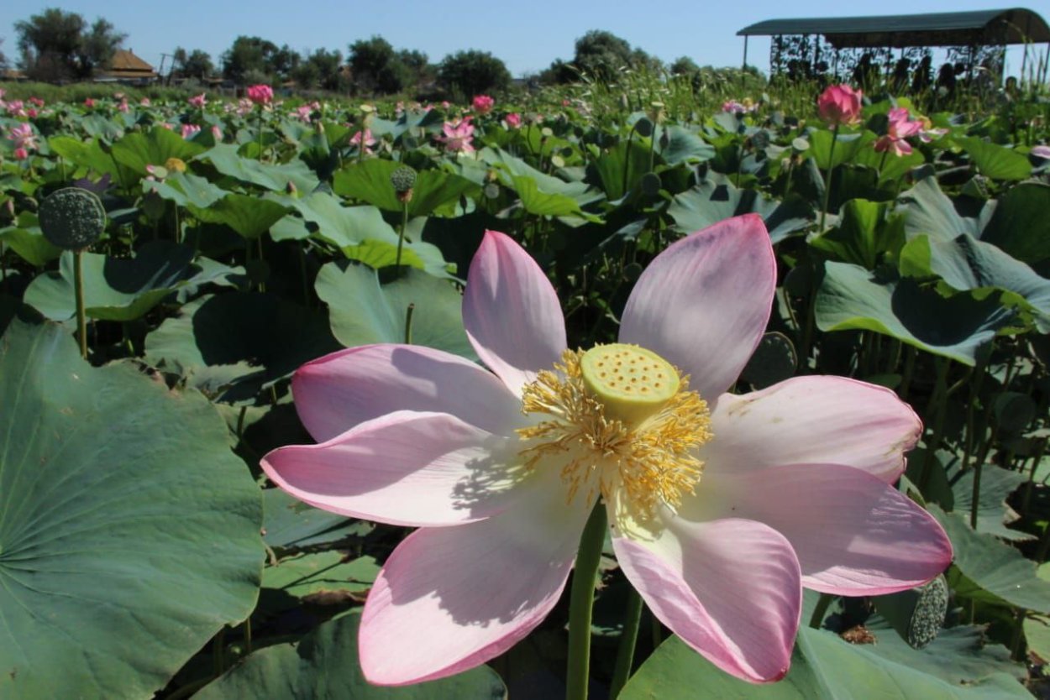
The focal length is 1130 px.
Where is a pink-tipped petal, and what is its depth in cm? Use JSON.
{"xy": [836, 525], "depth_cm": 36.4}
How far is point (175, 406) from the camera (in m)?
0.459
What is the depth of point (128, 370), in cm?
46.9
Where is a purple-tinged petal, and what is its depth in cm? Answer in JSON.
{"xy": [406, 472], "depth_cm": 38.7}
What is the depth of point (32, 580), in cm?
40.3
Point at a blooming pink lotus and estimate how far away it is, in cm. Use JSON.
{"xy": [614, 446], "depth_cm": 41.1}
